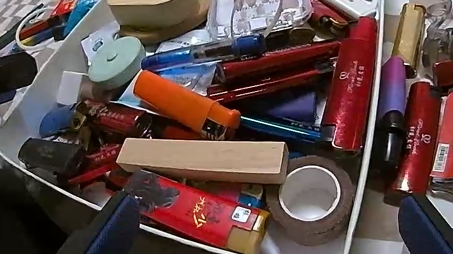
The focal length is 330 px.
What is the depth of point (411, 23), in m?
0.231
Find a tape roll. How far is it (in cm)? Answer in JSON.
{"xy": [313, 203], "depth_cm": 14.5}
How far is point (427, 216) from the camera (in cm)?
9.1
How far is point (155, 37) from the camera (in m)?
0.238
